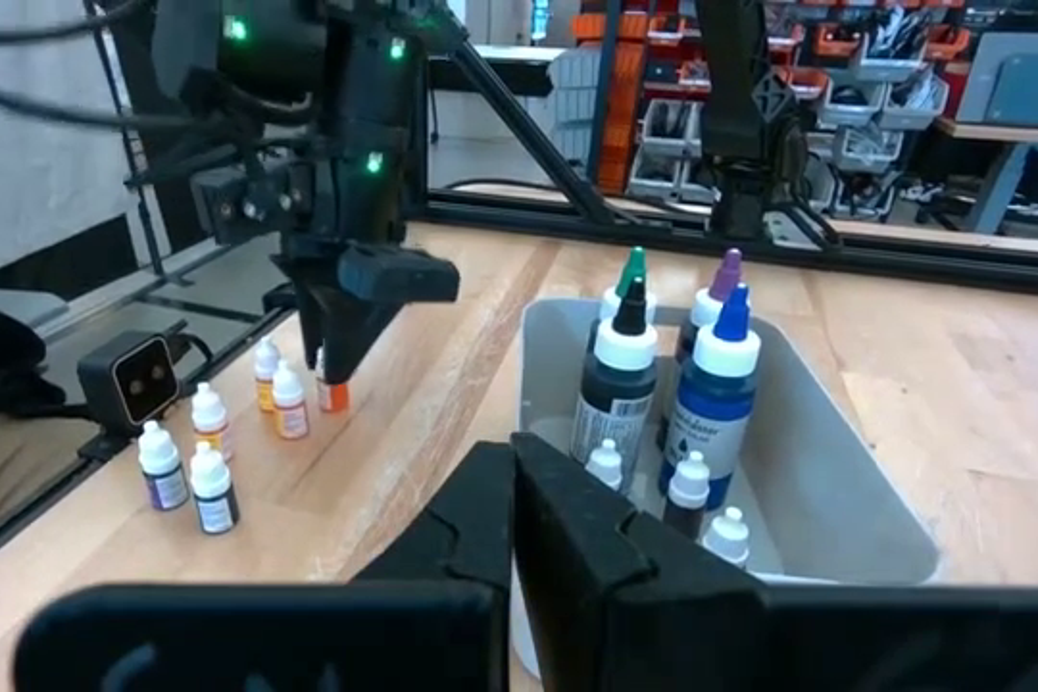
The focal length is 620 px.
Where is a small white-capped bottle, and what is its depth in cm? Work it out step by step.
Pixel: (158, 450)
Edges: (149, 421), (173, 508)
Apparent size = √((173 - 149)² + (508 - 421)²) = 90 px
Real size ≈ 4.7 cm
Depth = focal length × real size / apparent size = 620 × 4.7 / 90 = 32.4 cm
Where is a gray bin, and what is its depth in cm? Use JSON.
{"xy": [837, 529], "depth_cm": 24.6}
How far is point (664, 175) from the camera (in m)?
2.161
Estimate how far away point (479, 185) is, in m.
0.831
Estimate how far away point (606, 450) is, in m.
0.293
